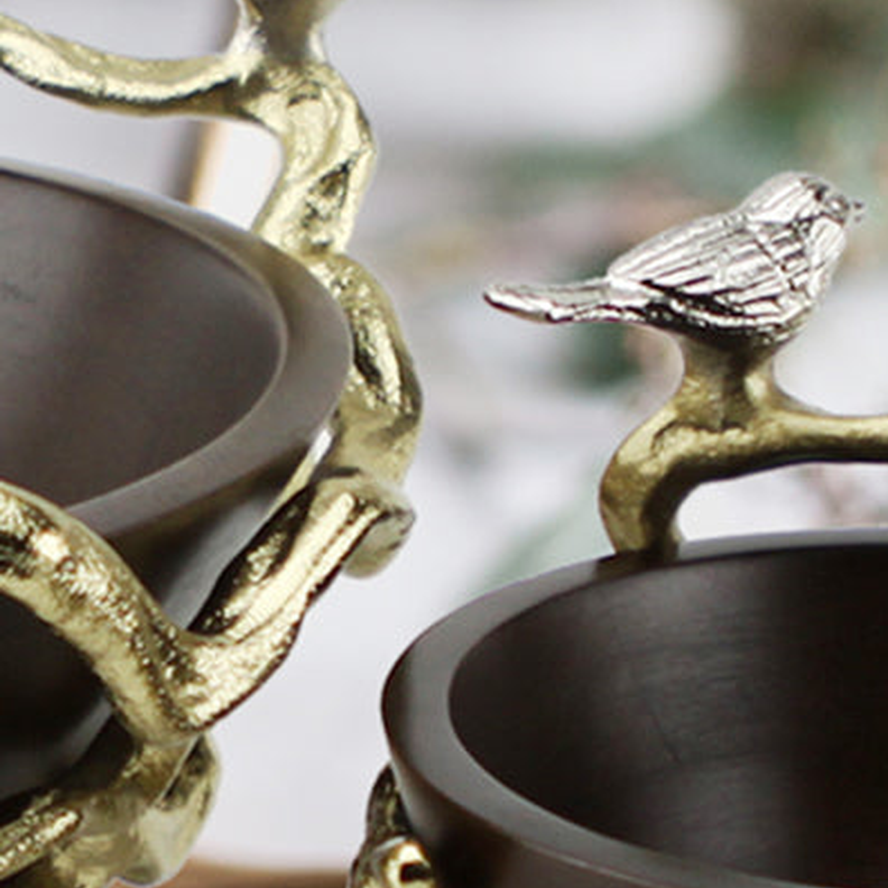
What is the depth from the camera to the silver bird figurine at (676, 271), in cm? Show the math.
Edge pixels: (514, 316), (837, 189)
Actual span across the line of sight ≈ 4.2 cm
Span in pixels = √((837 − 514)² + (316 − 189)²) = 347 px
Focal length ≈ 6450 px
Distance = focal length × actual span / span in pixels = 6450 × 4.2 / 347 = 78.1 cm
